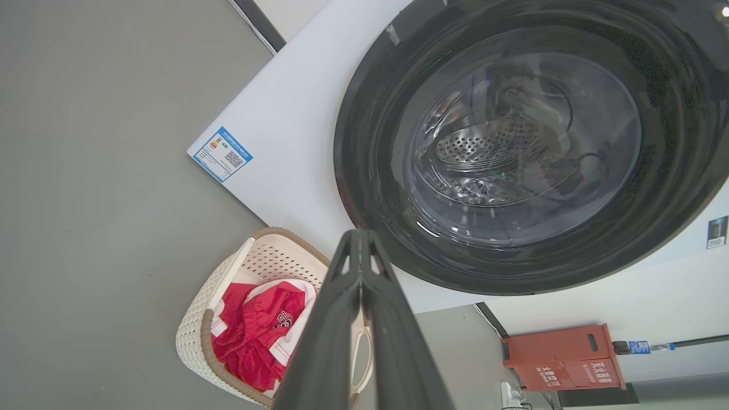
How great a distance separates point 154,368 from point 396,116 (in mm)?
495

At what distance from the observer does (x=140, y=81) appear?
525 mm

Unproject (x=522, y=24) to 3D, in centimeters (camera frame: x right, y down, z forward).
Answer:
(17.0, -18.4, 28.7)

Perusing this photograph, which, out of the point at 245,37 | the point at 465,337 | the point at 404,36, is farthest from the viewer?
the point at 465,337

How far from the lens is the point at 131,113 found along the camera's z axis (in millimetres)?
492

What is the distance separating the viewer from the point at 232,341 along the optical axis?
0.43 metres

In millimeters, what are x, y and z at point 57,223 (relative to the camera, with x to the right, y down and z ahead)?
(-416, 34, 363)

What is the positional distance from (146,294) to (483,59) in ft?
1.87

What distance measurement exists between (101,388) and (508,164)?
0.64 m

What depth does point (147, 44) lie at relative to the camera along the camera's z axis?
560 mm

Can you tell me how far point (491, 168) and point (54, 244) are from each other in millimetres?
632

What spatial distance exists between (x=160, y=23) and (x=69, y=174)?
41.4 cm

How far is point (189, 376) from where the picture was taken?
413 mm

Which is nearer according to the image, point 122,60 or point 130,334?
point 130,334

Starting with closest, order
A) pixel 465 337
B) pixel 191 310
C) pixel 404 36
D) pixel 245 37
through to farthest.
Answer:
pixel 404 36 → pixel 191 310 → pixel 245 37 → pixel 465 337

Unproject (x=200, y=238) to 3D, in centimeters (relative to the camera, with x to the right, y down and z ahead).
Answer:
(-29.3, 7.3, 50.4)

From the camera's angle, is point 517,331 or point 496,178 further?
point 517,331

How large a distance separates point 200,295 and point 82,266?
15.8 cm

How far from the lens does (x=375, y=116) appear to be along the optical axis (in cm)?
38.1

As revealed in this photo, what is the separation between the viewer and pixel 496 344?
1.39 m

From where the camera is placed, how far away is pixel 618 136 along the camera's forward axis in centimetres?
33.9

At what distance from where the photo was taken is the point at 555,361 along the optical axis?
1.13m

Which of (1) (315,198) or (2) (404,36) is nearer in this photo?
(2) (404,36)
